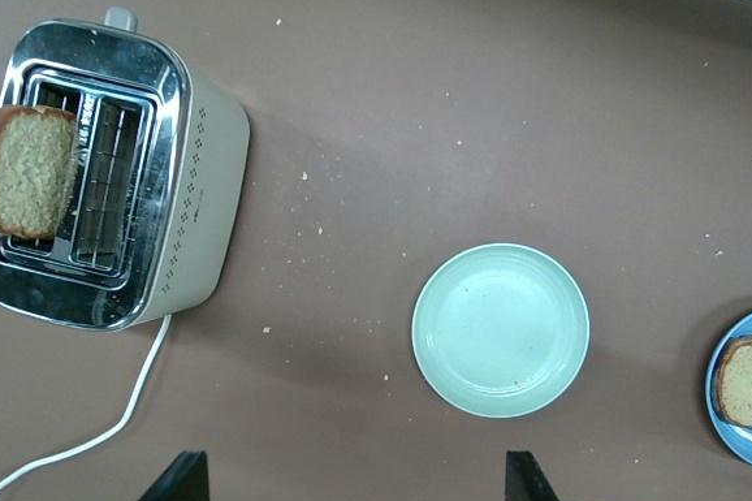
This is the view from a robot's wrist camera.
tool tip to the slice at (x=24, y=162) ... 38 cm.
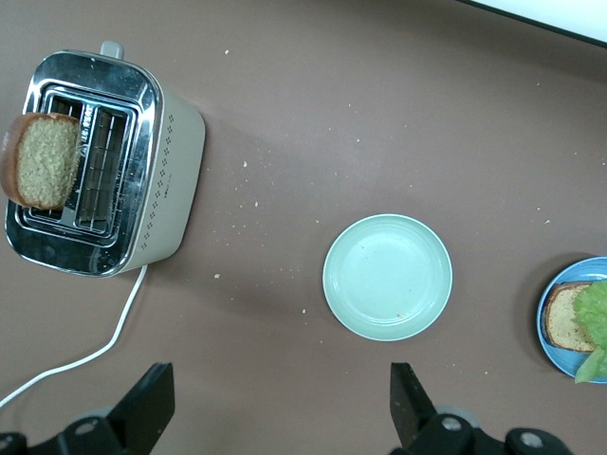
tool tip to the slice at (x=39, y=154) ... 38 cm.
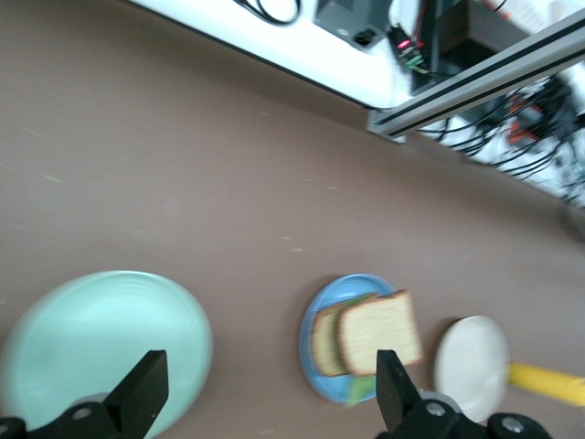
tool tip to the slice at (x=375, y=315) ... 34 cm.
